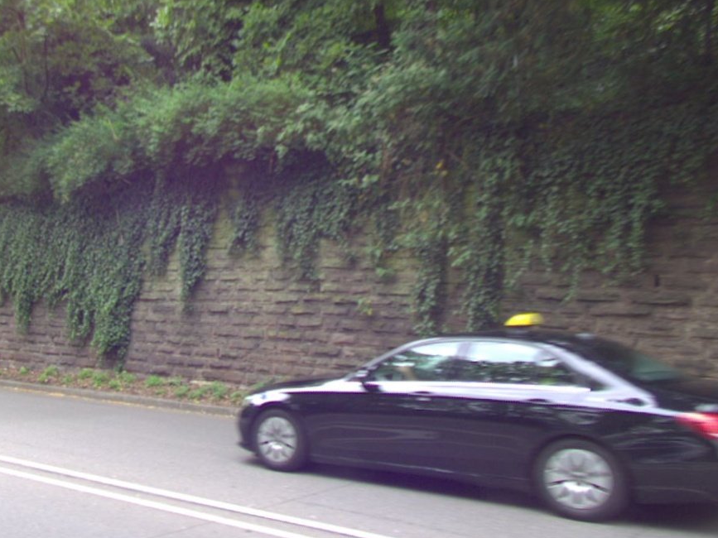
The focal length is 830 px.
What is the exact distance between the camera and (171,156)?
13.6 m

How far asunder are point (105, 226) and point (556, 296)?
8642 millimetres

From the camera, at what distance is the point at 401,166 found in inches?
473

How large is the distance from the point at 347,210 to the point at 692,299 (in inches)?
181

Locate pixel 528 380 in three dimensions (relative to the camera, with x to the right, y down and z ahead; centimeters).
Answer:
(143, 95, 754)

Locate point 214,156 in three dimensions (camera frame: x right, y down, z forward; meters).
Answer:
(-2.42, -1.84, 13.68)

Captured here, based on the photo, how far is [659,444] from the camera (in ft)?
21.2

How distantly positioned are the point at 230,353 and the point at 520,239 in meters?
5.11

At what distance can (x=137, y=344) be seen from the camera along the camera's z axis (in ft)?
48.5

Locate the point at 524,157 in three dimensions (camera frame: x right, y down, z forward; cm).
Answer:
(198, -132, 1097)

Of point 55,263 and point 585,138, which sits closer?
point 585,138

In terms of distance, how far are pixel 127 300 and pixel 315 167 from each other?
4.60 meters

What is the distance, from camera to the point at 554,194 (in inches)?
426

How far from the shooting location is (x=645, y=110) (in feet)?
34.1

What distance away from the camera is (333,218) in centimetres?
1247

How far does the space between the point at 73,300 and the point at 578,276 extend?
377 inches

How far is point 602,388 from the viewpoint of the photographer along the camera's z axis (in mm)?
8141

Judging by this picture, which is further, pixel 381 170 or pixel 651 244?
pixel 381 170

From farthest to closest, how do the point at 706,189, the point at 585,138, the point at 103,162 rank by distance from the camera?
the point at 103,162, the point at 585,138, the point at 706,189

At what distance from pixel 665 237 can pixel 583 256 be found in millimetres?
869

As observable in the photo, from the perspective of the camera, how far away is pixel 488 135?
11371 mm

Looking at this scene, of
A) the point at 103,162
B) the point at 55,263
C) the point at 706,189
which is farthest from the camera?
the point at 55,263

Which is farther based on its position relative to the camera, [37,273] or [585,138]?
[37,273]
